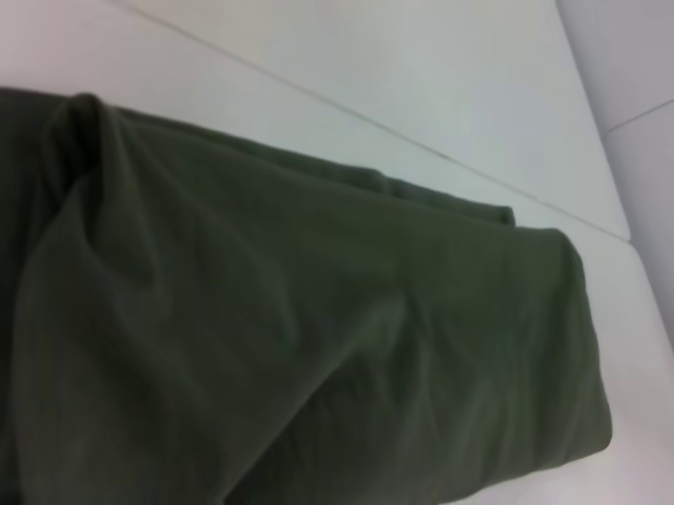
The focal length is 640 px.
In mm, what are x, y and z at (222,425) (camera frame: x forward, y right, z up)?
(279, -46, -73)

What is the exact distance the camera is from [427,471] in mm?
365

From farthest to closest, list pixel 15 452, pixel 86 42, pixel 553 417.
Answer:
1. pixel 553 417
2. pixel 86 42
3. pixel 15 452

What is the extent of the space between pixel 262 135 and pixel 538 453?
299 mm

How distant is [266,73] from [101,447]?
256 mm

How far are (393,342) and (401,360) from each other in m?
0.012

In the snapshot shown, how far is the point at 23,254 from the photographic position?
0.255m

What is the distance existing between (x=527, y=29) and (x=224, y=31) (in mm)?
584

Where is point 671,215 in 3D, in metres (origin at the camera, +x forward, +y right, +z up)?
(0.867, 0.456, 0.055)

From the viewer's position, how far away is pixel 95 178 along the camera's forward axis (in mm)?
287

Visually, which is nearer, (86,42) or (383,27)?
(86,42)

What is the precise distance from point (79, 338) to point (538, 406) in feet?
1.155

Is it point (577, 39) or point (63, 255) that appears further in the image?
point (577, 39)

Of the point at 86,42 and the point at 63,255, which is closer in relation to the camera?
the point at 63,255

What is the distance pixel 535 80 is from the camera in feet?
2.649

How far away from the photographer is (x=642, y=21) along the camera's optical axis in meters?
0.914

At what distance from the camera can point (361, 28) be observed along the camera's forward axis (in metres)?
0.523

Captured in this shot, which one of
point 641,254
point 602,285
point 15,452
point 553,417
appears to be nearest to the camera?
point 15,452

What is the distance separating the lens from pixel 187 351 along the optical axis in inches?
11.20

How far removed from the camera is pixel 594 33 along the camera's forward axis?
0.963m

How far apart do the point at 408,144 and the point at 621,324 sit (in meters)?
0.377

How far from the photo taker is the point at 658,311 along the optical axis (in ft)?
2.763

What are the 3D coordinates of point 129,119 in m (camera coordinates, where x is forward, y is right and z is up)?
(0.315, -0.098, 0.067)
